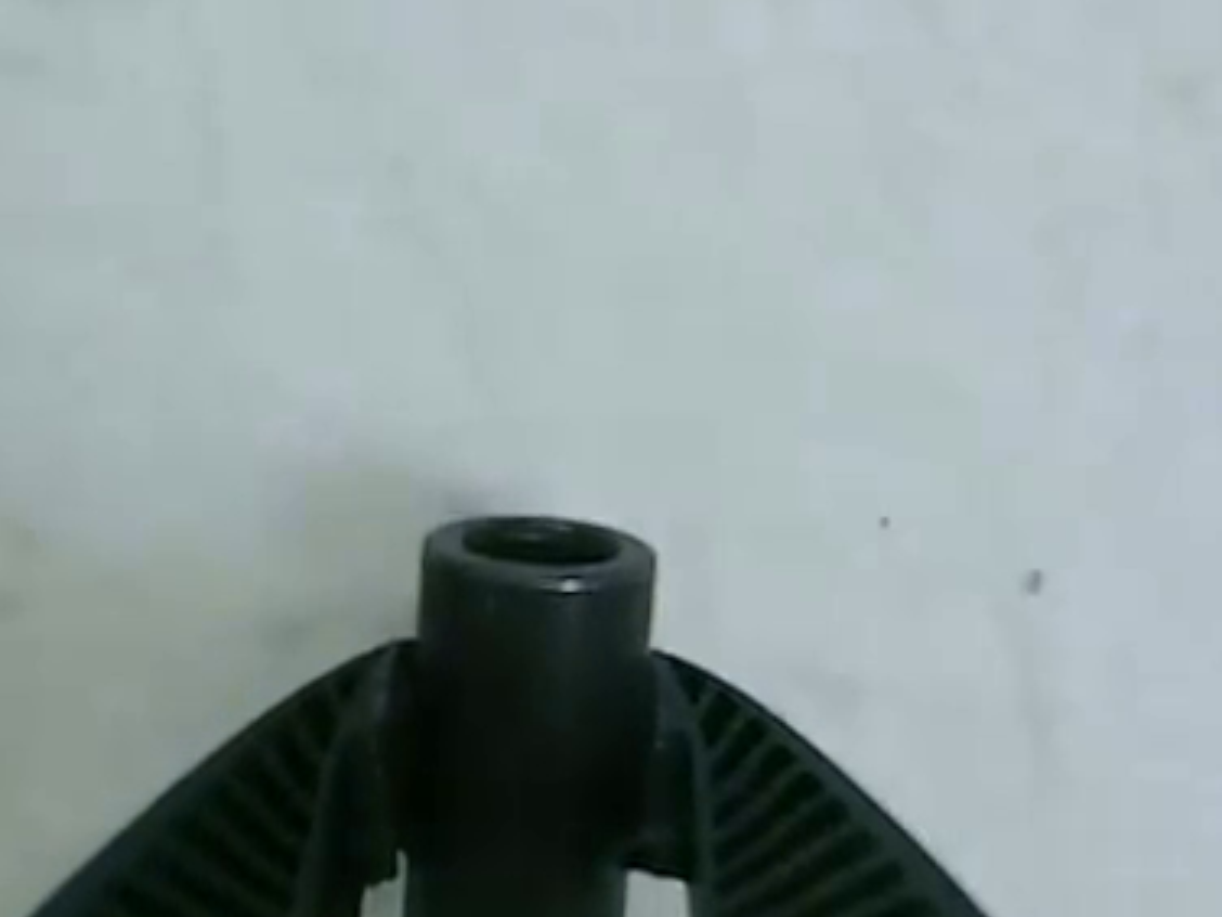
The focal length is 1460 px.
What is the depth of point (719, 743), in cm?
11.7
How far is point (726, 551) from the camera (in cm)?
13.6
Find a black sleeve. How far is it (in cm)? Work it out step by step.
Location: (521, 772)
Endpoints: (394, 759), (651, 759)
Size in the image = 651 - 394 = 257 px
Real size ≈ 2.2 cm
Distance = focal length * real size / size in the image = 1460 * 2.2 / 257 = 12.5 cm
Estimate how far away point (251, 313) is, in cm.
13.4
